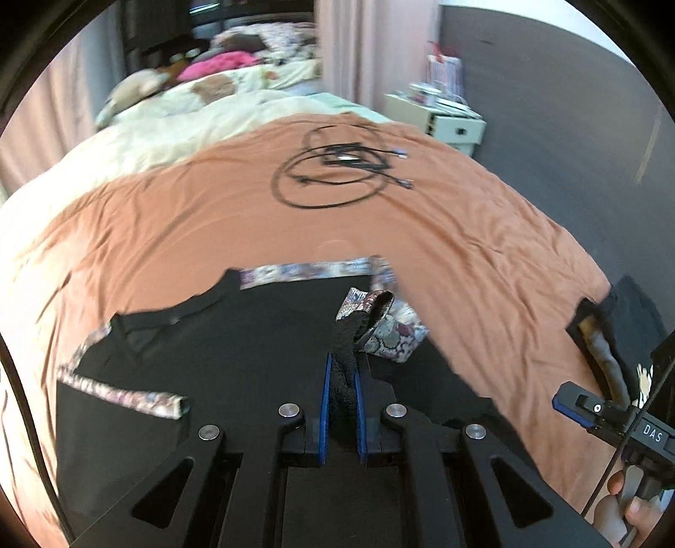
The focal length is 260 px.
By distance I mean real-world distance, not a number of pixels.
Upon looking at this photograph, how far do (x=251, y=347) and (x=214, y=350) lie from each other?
42 mm

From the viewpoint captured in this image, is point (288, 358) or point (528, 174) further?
point (528, 174)

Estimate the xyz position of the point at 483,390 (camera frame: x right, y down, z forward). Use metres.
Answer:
(0.149, 0.101, 0.224)

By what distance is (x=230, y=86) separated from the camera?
82.1 cm

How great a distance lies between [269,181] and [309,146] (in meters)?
0.149

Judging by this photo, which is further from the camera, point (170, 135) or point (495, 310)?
point (170, 135)

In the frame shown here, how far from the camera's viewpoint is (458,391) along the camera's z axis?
21.7 cm

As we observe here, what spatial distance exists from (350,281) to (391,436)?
0.774 feet

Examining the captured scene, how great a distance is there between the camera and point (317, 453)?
0.210 ft

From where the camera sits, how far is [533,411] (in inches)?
7.87

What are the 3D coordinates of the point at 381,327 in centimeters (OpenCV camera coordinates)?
(2.1, 1.7, 12.7)

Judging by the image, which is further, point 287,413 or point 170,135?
point 170,135

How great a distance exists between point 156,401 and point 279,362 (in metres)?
0.143

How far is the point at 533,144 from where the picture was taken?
81.8 cm

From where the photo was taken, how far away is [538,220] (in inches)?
15.64

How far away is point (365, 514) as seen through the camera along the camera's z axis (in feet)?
0.504

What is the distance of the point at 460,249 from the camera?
0.339m

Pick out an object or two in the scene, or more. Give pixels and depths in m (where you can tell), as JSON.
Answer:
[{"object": "folded dark garment", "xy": [612, 329]}, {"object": "small black garment", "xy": [236, 337], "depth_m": 0.255}, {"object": "orange bedspread", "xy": [211, 219], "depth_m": 0.374}, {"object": "white bedside cabinet", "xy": [447, 122], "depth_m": 0.940}, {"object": "coiled black cable", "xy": [333, 169]}, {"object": "cream duvet", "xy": [148, 127], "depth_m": 0.578}]
